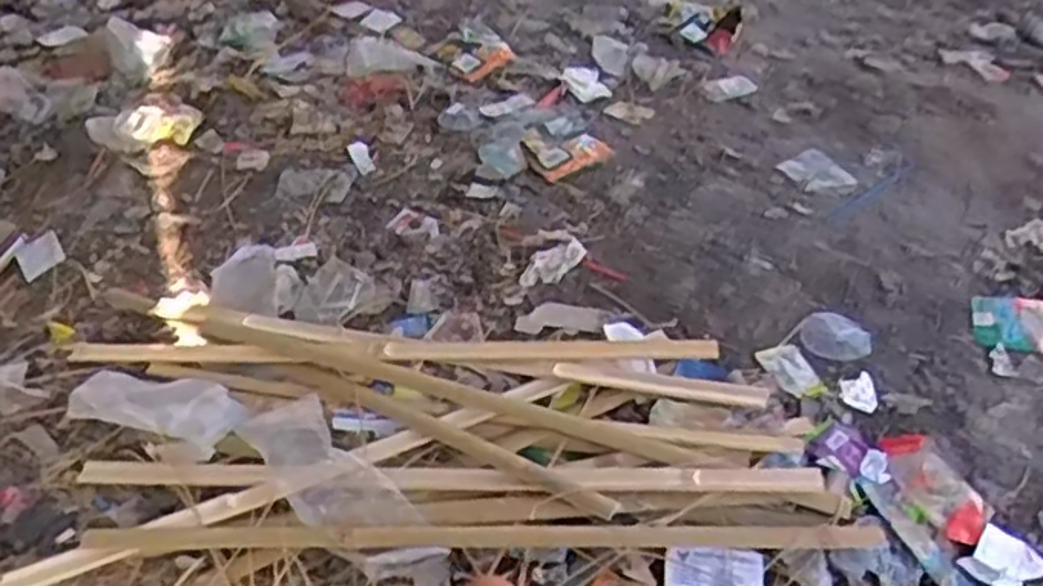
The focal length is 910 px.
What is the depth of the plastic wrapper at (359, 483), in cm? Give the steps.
Opposite edges: (235, 428), (423, 521)
True span ≈ 25.6 cm
Span in pixels = √((423 − 235)² + (521 − 428)²) = 210 px
Distance from the camera = focal length × true span / span in pixels = 910 × 25.6 / 210 = 110.9 cm
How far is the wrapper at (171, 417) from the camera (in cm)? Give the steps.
Opposite edges: (84, 381), (232, 431)
True span ≈ 21.0 cm
Span in pixels = √((232 − 84)² + (431 − 381)²) = 156 px
Distance from the camera = focal length × true span / span in pixels = 910 × 21.0 / 156 = 122.5 cm
